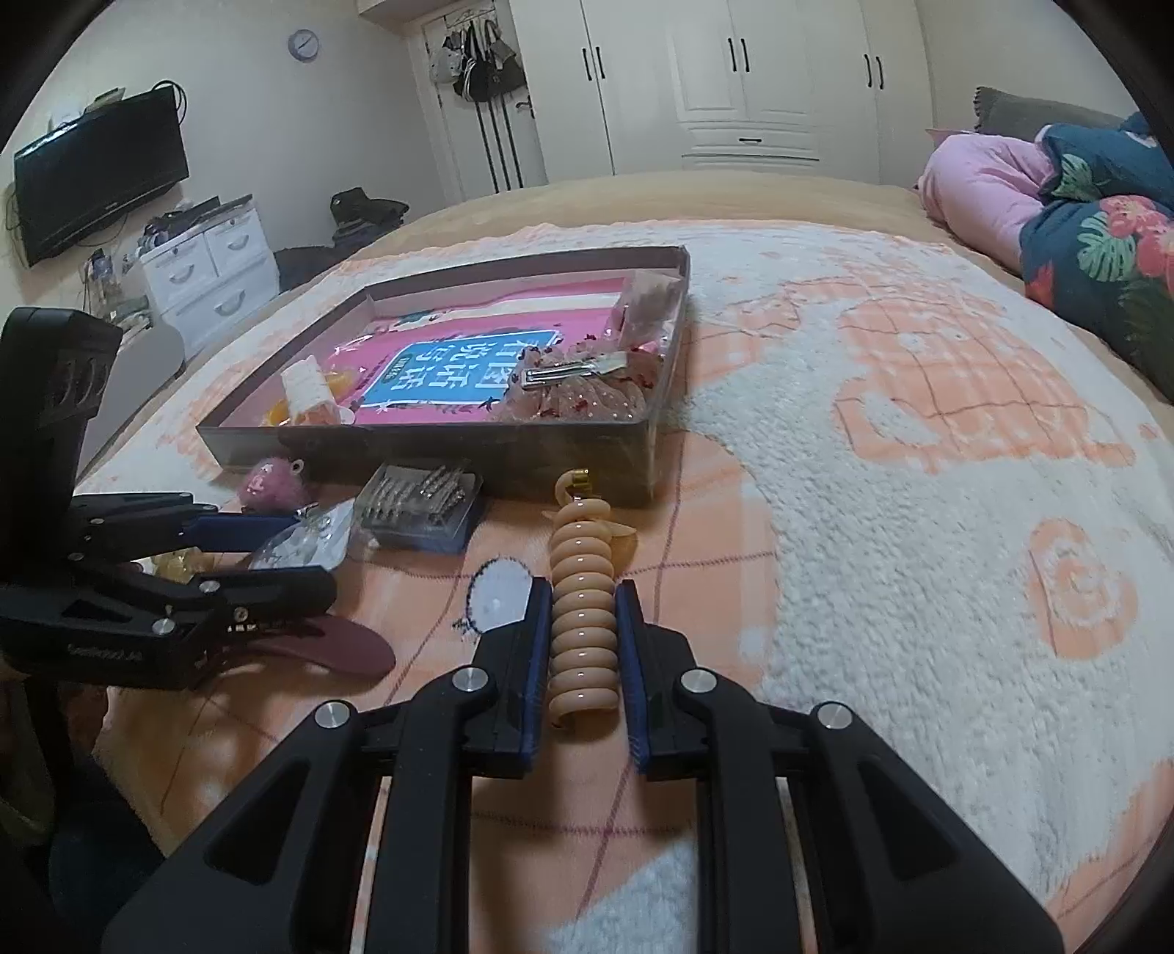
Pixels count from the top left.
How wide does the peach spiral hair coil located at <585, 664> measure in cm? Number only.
1.6
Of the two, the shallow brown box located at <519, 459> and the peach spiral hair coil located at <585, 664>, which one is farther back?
shallow brown box
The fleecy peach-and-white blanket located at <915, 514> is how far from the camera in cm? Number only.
13.1
